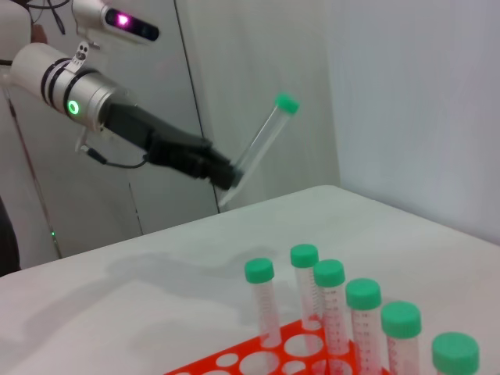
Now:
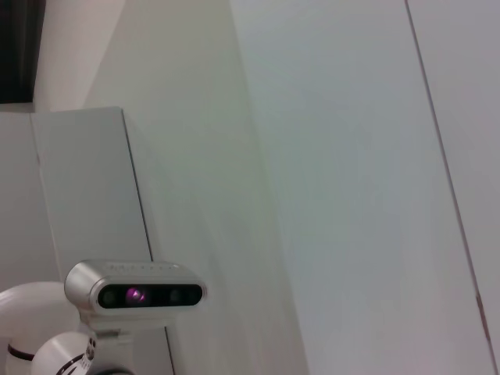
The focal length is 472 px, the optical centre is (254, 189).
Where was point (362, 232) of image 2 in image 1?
out of view
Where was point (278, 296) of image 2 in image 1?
[310, 78]
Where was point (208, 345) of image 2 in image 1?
[239, 128]
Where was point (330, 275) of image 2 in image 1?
[367, 45]
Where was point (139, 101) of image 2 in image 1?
out of view
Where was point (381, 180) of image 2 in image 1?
out of view
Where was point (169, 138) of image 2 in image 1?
out of view
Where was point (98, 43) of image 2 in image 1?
out of view
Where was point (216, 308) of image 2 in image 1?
[246, 93]
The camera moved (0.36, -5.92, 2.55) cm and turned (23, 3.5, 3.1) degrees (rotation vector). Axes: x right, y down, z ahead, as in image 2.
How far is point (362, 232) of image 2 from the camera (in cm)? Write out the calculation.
Match in image 1: out of view, so can't triangulate
Depth ≈ 67.3 cm
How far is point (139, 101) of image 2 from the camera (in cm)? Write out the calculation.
Match in image 1: out of view, so can't triangulate
Depth ≈ 169.8 cm
